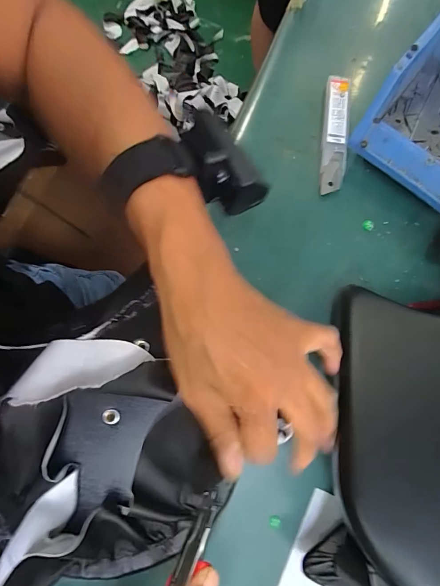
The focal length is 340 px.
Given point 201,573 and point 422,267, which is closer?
point 201,573

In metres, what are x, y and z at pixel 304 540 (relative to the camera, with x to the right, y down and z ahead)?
(0.072, 0.208, 0.265)

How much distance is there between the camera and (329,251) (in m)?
0.32

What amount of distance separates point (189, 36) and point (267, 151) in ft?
3.73

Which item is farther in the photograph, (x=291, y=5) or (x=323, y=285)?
(x=291, y=5)

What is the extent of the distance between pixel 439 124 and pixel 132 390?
39.6 centimetres

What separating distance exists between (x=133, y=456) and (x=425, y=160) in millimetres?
350

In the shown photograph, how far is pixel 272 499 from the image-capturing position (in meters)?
0.28

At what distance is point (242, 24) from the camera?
4.097 ft

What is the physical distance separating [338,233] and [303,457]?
21.3cm

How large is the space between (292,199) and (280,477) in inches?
10.38

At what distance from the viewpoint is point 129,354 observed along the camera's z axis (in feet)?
0.86

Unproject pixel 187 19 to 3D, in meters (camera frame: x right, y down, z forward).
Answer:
(-0.100, -0.939, 1.221)

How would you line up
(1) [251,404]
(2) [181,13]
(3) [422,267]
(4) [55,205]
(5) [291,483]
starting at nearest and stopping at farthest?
(1) [251,404] → (5) [291,483] → (3) [422,267] → (4) [55,205] → (2) [181,13]

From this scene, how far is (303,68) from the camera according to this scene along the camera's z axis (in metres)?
0.37

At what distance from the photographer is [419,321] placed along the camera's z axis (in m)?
0.25

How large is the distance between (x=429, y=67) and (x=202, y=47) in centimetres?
108.2

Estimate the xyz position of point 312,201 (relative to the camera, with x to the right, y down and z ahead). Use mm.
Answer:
(95, -91, 334)

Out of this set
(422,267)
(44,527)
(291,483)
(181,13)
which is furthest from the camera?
(181,13)

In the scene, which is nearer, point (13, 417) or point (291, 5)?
point (13, 417)

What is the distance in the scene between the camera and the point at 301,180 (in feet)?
1.11

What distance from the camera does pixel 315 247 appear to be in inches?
12.70

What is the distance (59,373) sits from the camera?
0.815 ft
